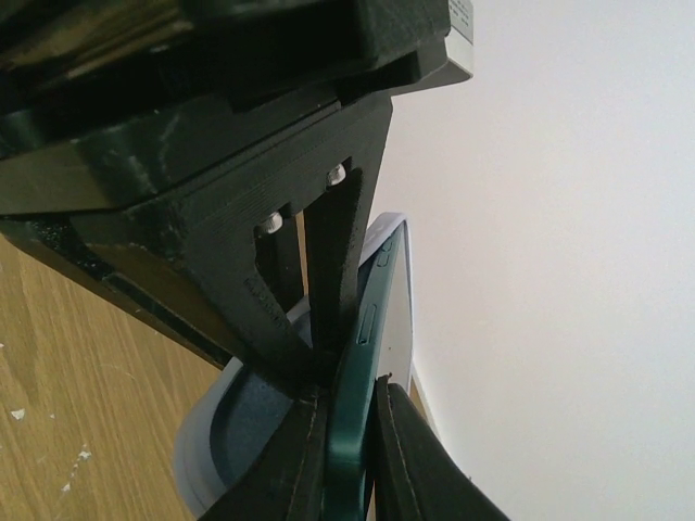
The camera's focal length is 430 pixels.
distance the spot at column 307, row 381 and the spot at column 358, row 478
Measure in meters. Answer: 0.031 m
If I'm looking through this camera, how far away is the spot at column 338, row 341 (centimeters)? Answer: Somewhere near 10.9 cm.
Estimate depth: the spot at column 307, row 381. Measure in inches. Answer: Its depth is about 3.9 in.
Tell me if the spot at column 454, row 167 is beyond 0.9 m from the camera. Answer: no
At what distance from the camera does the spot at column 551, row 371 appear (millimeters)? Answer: Looks like 468 mm.
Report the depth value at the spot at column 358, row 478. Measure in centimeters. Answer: I'd estimate 7.2 cm.
